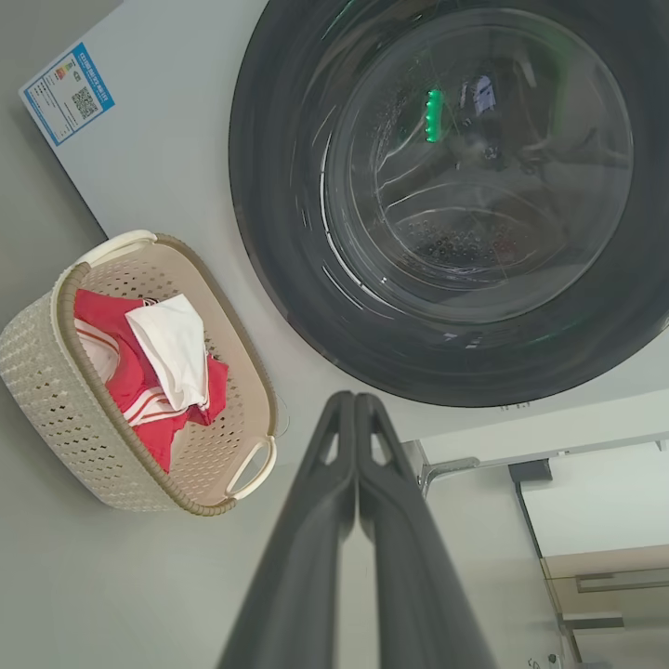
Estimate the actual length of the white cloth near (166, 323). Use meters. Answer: 0.130m
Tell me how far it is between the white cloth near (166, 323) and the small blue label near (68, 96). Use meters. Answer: 0.282m
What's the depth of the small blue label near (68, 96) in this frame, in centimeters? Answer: 49.1cm
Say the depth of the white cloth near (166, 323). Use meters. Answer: 0.485m
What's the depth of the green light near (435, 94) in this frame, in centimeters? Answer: 47.0cm
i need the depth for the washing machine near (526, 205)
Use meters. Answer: 0.487m
